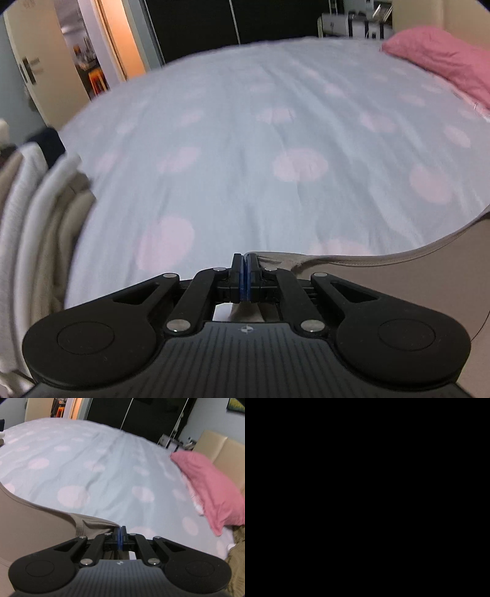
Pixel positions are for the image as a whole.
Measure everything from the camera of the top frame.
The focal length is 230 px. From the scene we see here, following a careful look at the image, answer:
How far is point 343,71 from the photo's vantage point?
52.6 centimetres

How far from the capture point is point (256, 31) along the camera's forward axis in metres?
1.688

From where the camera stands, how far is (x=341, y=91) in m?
0.423

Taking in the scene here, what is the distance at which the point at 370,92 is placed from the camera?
41.0cm

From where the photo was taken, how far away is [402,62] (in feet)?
1.966

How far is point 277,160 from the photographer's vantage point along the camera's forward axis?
0.954 ft

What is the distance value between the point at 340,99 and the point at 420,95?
0.247m

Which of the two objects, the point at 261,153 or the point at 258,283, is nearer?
the point at 258,283

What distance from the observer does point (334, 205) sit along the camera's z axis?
226mm

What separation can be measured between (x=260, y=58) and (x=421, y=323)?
2.878 feet

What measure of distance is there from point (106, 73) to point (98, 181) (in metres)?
3.641

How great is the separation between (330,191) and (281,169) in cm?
6.8

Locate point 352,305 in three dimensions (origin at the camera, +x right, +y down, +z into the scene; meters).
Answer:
(0.036, 0.034, 0.065)

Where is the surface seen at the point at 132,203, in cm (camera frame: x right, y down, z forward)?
(-15.3, 0.1, 28.1)

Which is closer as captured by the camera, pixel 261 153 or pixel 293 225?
pixel 293 225

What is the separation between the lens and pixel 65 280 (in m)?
0.202

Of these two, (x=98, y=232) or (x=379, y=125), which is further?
(x=379, y=125)
